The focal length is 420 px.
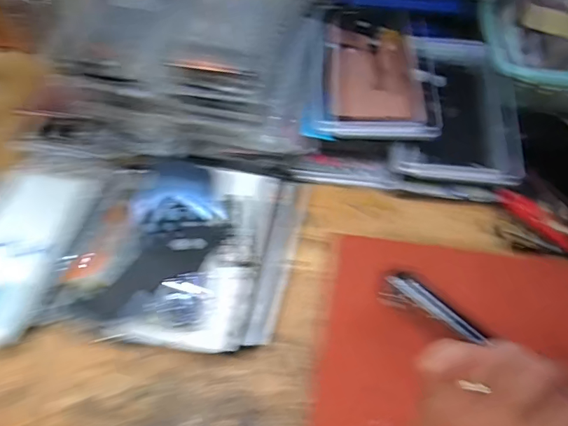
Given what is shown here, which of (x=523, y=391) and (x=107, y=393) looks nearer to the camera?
(x=523, y=391)

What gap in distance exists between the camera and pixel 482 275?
1.259ft

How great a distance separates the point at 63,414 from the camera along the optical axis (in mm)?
337

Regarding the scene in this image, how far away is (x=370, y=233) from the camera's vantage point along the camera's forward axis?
0.41 m

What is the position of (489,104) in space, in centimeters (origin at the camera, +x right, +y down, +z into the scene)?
(20.5, -10.8, 41.1)

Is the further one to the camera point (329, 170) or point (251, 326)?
point (329, 170)

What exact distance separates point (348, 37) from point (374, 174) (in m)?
0.15

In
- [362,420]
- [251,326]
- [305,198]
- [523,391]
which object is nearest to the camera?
[523,391]

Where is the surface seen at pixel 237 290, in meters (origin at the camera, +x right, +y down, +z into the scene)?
(-0.039, 0.066, 0.362)

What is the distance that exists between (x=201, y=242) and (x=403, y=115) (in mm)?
216

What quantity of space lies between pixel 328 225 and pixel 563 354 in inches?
8.94

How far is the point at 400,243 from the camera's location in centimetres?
40.6

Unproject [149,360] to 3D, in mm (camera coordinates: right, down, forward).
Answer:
(-114, 125, 364)

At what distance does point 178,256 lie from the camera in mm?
361

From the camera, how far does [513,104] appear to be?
15.86 inches

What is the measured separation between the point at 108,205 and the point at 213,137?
0.13 m

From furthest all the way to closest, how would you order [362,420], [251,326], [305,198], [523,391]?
[305,198] > [251,326] > [362,420] > [523,391]

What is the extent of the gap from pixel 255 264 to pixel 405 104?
20.2cm

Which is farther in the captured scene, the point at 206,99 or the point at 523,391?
the point at 206,99

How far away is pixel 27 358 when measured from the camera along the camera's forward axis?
1.187ft

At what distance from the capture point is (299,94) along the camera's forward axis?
395mm

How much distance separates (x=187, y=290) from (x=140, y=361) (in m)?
0.07

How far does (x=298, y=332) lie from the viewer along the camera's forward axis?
35.8 cm
